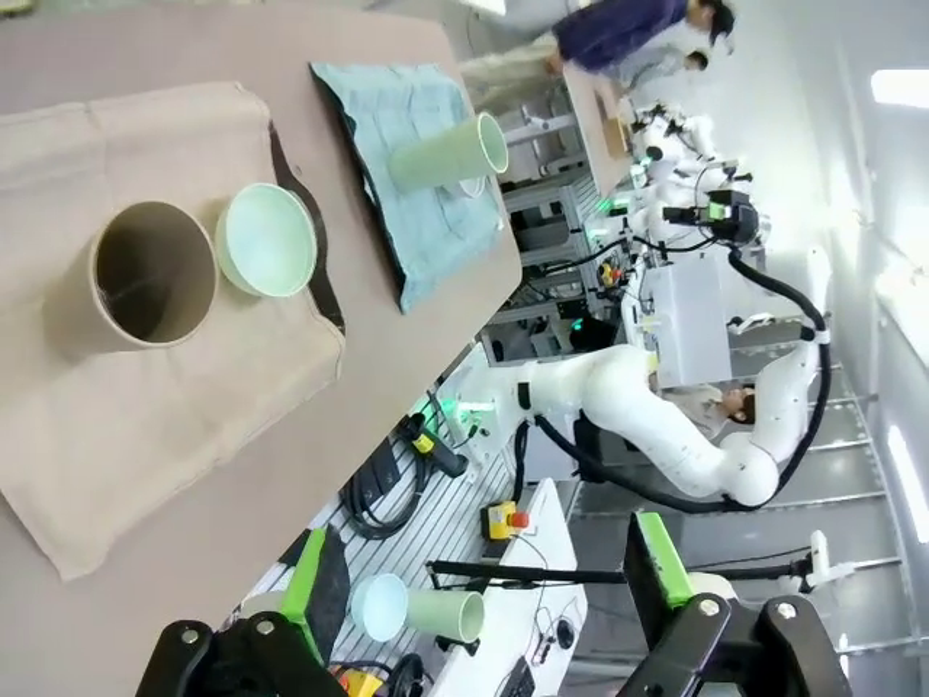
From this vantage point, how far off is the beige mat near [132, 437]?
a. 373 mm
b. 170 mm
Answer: a
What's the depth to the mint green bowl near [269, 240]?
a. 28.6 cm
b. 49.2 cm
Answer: b
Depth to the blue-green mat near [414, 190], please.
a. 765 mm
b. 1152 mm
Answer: a
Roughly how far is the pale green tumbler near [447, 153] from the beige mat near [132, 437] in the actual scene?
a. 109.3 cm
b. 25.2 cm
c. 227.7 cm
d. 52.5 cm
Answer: d
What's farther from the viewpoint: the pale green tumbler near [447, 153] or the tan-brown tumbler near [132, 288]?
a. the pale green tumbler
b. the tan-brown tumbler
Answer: a
